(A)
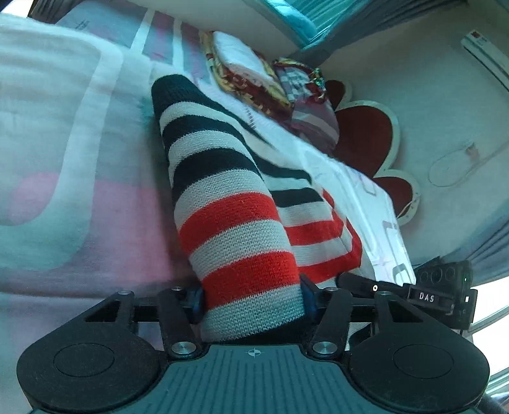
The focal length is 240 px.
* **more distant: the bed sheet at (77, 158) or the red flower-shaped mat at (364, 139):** The red flower-shaped mat.
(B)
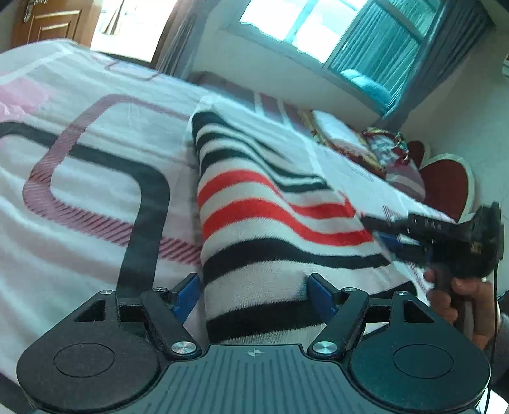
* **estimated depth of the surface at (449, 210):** 1453 millimetres.
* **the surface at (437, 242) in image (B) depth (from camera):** 212 millimetres.
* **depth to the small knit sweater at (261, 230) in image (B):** 161 millimetres.
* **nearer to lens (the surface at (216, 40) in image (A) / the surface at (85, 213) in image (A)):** The surface at (85, 213) in image (A).
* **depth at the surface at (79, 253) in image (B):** 145 millimetres.
